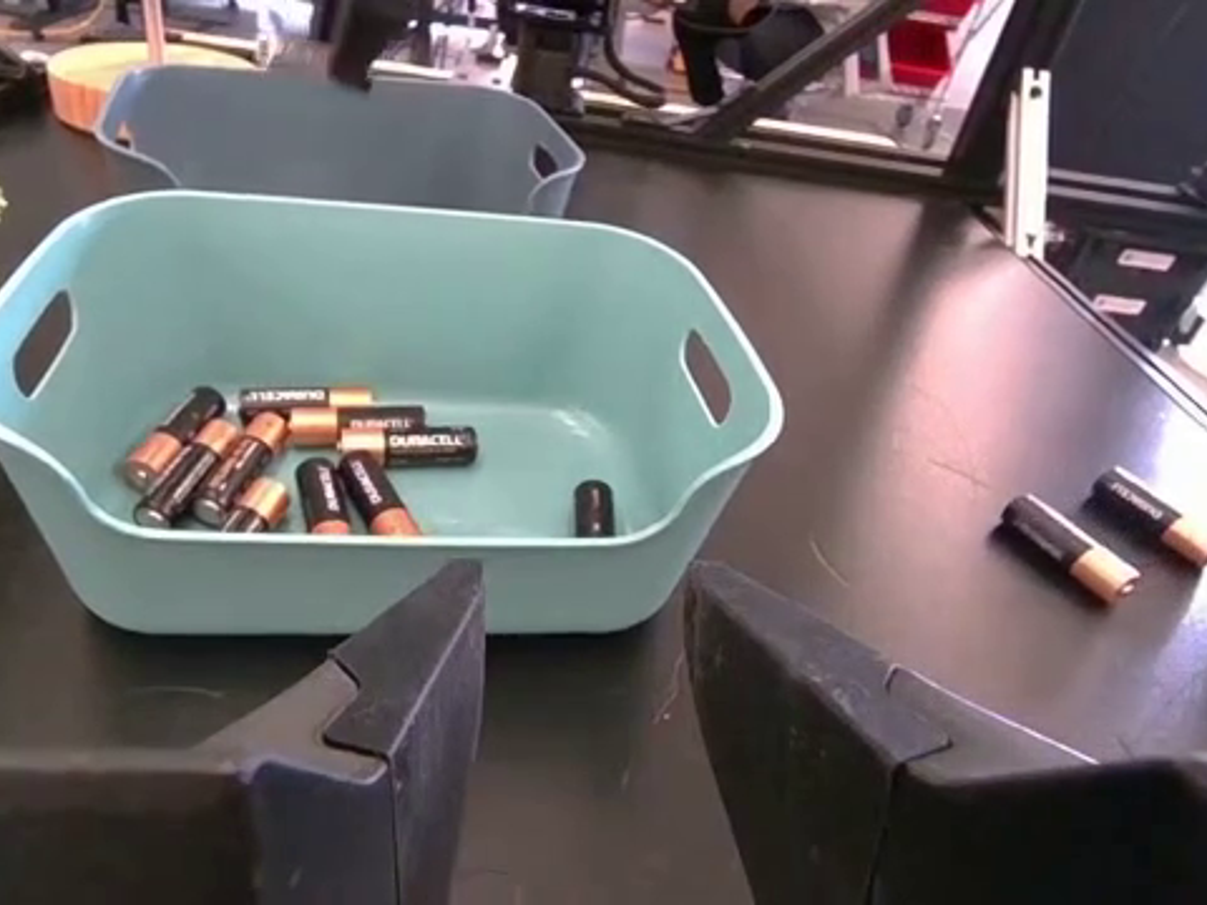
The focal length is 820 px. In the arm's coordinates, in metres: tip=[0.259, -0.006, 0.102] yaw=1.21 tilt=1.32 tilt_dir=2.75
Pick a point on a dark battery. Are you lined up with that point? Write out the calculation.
Dark battery: pixel (320, 488)
Spot straight below the gripper: below the image
Error right in the image ≈ -0.071 m
Error up in the image ≈ 0.161 m
Image right, in the arm's axes = (cos(yaw), sin(yaw)) = (cos(1.21), sin(1.21)) = (0.353, 0.936)
Image up, in the arm's axes = (-sin(yaw), cos(yaw)) = (-0.936, 0.353)
Move = error right × image right + error up × image up = -0.071 × (0.353, 0.936) + 0.161 × (-0.936, 0.353) = (-0.176, -0.010) m
Target = tip + move = (0.259, -0.006) + (-0.176, -0.010) = (0.083, -0.016) m
Length of the move = √((-0.176)² + (-0.010)²) = 0.176 m
Lined up (within 0.02 m)? 0.176 ≥ 0.02, so no
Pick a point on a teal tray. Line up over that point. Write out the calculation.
Teal tray: pixel (516, 323)
Spot straight below the gripper: below the image
Error right in the image ≈ -0.003 m
Error up in the image ≈ 0.229 m
Image right, in the arm's axes = (cos(yaw), sin(yaw)) = (cos(1.21), sin(1.21)) = (0.353, 0.936)
Image up, in the arm's axes = (-sin(yaw), cos(yaw)) = (-0.936, 0.353)
Move = error right × image right + error up × image up = -0.003 × (0.353, 0.936) + 0.229 × (-0.936, 0.353) = (-0.215, 0.078) m
Target = tip + move = (0.259, -0.006) + (-0.215, 0.078) = (0.044, 0.072) m
Length of the move = √((-0.215)² + 0.078²) = 0.229 m
Lined up before moving (within 0.02 m)? 0.229 ≥ 0.02, so no
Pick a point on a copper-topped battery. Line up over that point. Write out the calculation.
Copper-topped battery: pixel (147, 463)
Spot straight below the gripper: below the image
Error right in the image ≈ -0.133 m
Error up in the image ≈ 0.162 m
Image right, in the arm's axes = (cos(yaw), sin(yaw)) = (cos(1.21), sin(1.21)) = (0.353, 0.936)
Image up, in the arm's axes = (-sin(yaw), cos(yaw)) = (-0.936, 0.353)
Move = error right × image right + error up × image up = -0.133 × (0.353, 0.936) + 0.162 × (-0.936, 0.353) = (-0.199, -0.067) m
Target = tip + move = (0.259, -0.006) + (-0.199, -0.067) = (0.060, -0.073) m
Length of the move = √((-0.199)² + (-0.067)²) = 0.210 m
Lined up before moving (within 0.02 m)? 0.210 ≥ 0.02, so no
